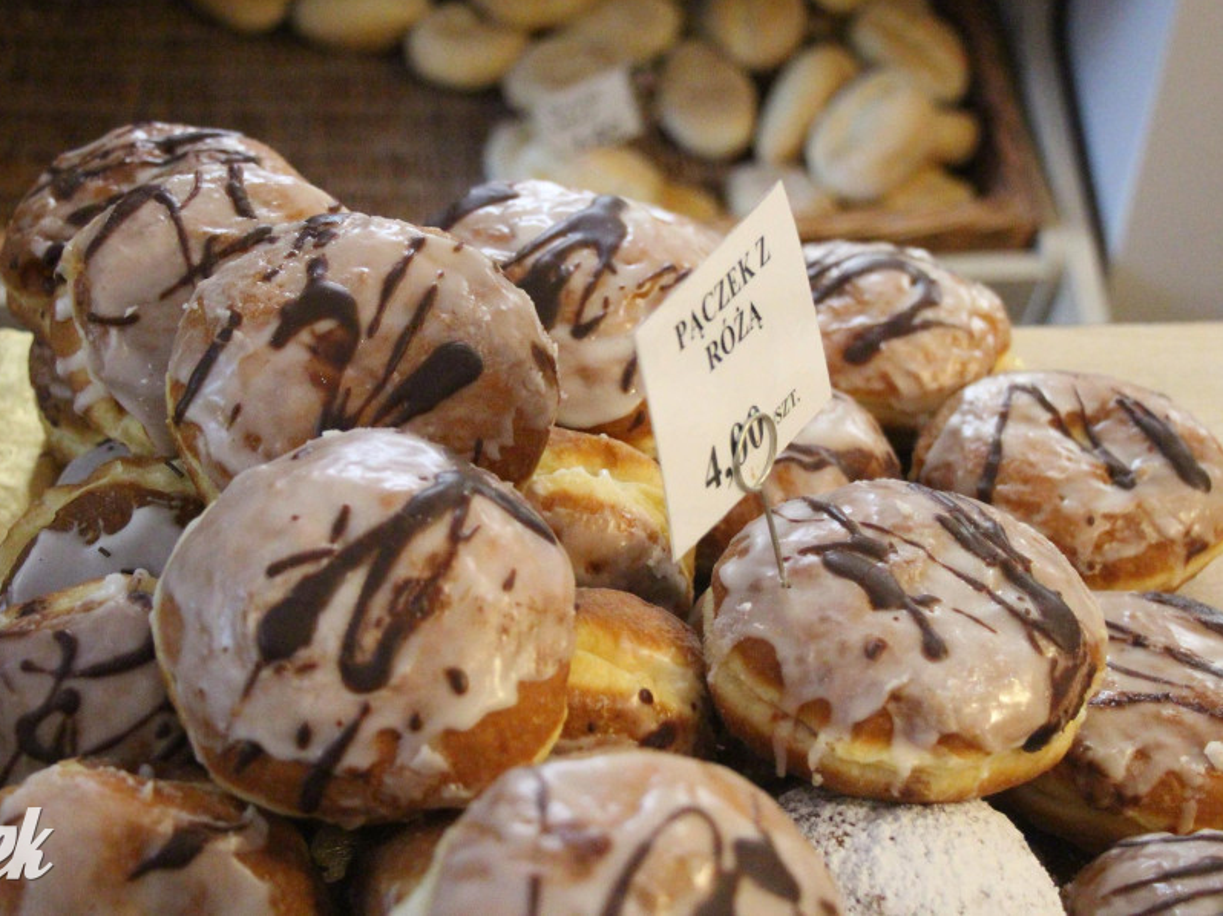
wondering how long the handwritten price tag at (731, 366) is
In inches, please.
3.5 in
The glazed donut at (368, 630) — how wide is it in reality in inches?
3.5 in
